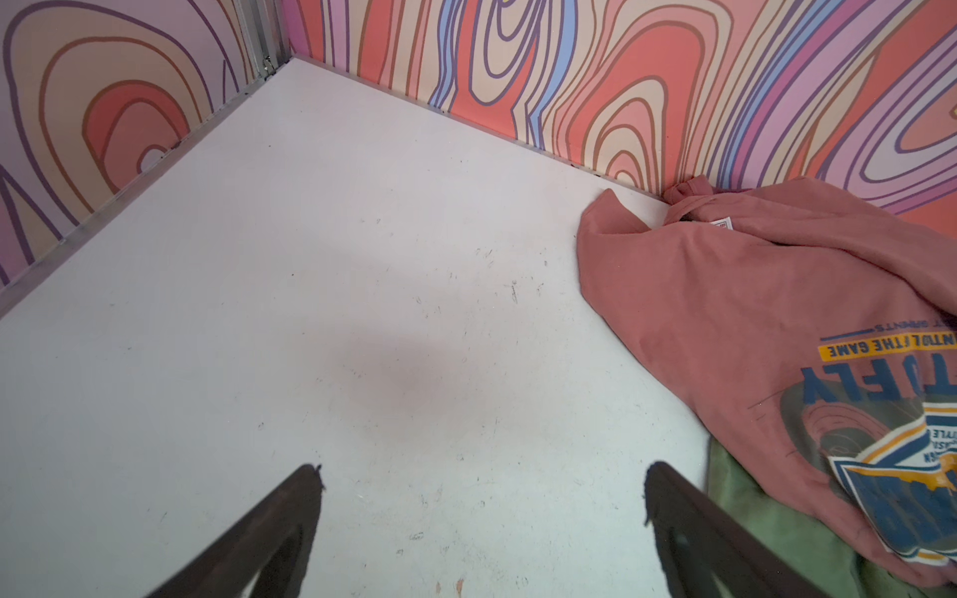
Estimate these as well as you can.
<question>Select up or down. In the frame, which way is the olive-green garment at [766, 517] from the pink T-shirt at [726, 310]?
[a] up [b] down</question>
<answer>[b] down</answer>
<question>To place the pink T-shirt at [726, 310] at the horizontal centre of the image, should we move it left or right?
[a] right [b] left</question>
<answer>[b] left</answer>
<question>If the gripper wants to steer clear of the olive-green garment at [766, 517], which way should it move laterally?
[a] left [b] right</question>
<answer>[a] left</answer>
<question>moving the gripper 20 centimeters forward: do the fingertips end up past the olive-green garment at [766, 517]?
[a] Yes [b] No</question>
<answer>[a] Yes</answer>
